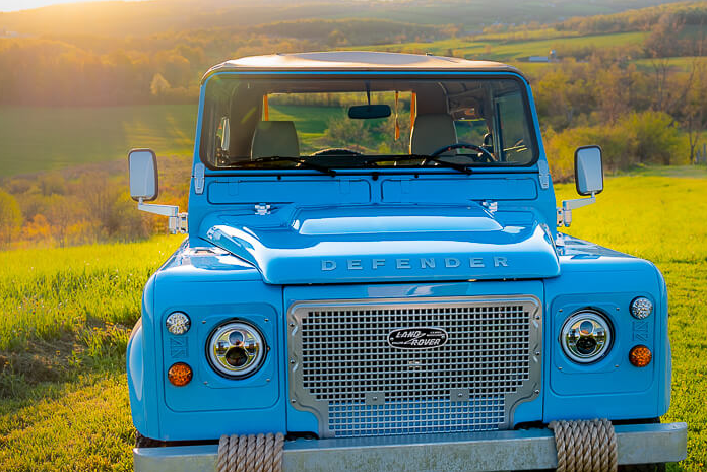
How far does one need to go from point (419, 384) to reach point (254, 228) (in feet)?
4.05

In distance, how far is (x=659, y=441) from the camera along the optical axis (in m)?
2.87

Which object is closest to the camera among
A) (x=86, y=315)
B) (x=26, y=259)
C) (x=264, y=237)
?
(x=264, y=237)

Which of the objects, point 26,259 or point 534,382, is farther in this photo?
point 26,259

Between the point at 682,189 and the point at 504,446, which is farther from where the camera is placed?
the point at 682,189

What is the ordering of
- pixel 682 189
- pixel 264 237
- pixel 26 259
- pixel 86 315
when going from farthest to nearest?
pixel 682 189 > pixel 26 259 > pixel 86 315 > pixel 264 237

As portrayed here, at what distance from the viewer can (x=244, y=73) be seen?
13.6 feet

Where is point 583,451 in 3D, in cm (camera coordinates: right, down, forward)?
(86, 81, 281)

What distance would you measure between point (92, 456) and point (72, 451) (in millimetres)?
196

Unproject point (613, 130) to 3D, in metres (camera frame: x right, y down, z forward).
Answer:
(18.00, -7.32, 52.21)

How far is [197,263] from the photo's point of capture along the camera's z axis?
3144 millimetres

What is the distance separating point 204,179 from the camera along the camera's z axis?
13.5 ft

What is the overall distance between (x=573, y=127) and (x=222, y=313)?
53308mm

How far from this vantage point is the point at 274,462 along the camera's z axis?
269 cm

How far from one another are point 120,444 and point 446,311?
3.22m

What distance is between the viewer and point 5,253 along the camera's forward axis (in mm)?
15918

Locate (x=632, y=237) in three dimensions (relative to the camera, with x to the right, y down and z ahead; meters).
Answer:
(6.14, 0.02, 16.54)

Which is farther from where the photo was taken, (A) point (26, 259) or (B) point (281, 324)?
(A) point (26, 259)

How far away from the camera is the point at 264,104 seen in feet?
15.3

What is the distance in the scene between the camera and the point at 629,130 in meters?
52.1

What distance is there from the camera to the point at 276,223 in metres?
3.74

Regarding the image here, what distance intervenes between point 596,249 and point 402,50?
9.35 ft

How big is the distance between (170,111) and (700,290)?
36.4 m
